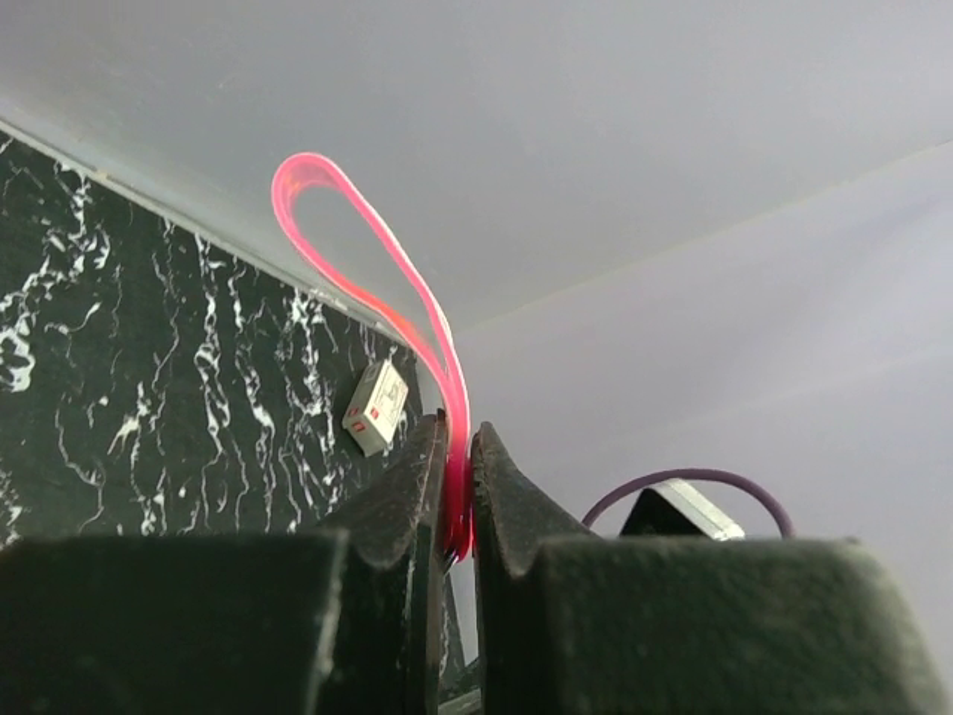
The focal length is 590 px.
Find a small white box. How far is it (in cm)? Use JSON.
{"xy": [375, 408], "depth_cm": 68.2}
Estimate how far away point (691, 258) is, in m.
0.801
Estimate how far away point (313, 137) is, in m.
0.541
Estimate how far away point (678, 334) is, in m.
0.780
